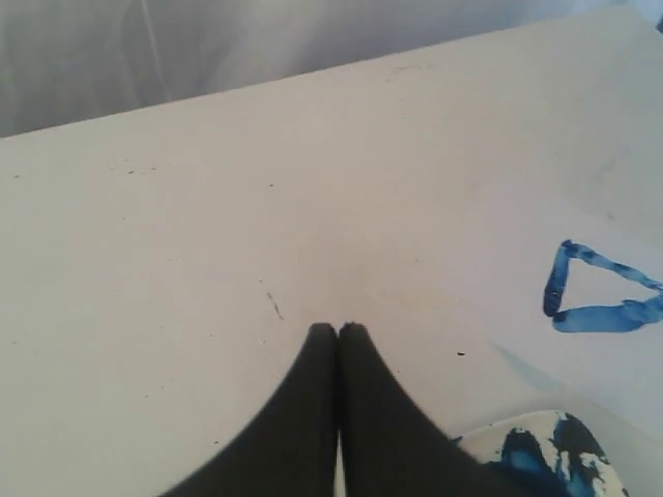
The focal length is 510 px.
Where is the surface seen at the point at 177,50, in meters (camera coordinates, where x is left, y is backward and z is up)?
(0.174, -0.583, 0.200)

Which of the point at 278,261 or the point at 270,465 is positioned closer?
the point at 270,465

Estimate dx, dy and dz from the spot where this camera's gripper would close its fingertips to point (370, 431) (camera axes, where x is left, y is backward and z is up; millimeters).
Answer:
(-4, 46, 2)

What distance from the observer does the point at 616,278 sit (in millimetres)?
521

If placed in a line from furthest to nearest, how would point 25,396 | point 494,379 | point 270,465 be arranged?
point 494,379
point 25,396
point 270,465

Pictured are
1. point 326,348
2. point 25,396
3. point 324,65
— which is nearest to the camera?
point 326,348

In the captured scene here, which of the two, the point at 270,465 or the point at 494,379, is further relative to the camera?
the point at 494,379

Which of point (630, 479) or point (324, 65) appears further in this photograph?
point (324, 65)

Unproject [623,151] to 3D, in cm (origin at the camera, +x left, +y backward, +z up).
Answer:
(-36.1, -63.7, 9.3)

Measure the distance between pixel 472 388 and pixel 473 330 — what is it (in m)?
0.054

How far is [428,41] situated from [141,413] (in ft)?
2.034

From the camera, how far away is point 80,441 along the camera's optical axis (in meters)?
0.362

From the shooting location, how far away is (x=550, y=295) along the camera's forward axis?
0.497 metres

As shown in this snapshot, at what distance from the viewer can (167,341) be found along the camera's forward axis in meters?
0.412

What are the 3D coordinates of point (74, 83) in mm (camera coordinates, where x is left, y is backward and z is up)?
(277, -556, 155)

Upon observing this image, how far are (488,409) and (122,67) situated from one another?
19.99 inches

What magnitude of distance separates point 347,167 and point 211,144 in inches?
5.69

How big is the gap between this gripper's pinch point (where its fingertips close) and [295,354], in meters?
0.315

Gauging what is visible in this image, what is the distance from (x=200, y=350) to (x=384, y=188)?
25.0cm

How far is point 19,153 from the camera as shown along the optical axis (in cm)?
48.4

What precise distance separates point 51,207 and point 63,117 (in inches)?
6.89

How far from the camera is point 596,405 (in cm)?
43.9

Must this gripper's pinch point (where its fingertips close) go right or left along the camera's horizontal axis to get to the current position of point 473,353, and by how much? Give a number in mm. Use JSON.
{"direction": "right", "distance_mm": 124}

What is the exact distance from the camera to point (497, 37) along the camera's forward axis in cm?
73.5

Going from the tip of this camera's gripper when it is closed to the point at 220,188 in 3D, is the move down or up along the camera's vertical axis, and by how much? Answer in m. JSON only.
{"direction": "up", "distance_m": 0.069}

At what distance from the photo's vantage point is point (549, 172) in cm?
59.6

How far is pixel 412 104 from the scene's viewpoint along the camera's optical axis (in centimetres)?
62.1
